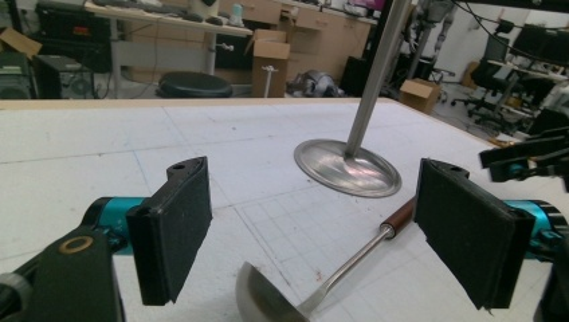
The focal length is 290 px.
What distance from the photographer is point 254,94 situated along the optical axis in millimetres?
2342

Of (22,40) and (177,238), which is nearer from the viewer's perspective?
(177,238)

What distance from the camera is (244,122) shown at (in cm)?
46.7

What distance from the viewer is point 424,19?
319.1 centimetres

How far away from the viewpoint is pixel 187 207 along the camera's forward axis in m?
0.080

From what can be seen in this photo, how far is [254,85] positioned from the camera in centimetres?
232.0

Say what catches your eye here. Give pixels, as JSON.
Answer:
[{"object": "bowl", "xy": [269, 302]}]

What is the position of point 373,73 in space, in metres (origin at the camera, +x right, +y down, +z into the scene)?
(0.105, -0.103, 0.342)

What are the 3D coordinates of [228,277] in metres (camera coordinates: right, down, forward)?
(-0.041, 0.084, 0.211)

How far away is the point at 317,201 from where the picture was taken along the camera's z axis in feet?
1.031

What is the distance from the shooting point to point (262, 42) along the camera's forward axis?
220.6 cm

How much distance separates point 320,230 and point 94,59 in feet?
8.826

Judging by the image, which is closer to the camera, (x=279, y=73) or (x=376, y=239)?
(x=376, y=239)

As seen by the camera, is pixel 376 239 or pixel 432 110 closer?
pixel 376 239

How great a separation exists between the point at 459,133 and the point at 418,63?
3315mm

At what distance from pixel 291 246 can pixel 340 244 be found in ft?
0.151

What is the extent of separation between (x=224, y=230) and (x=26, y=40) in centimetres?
268.6

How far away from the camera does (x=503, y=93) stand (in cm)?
332.0
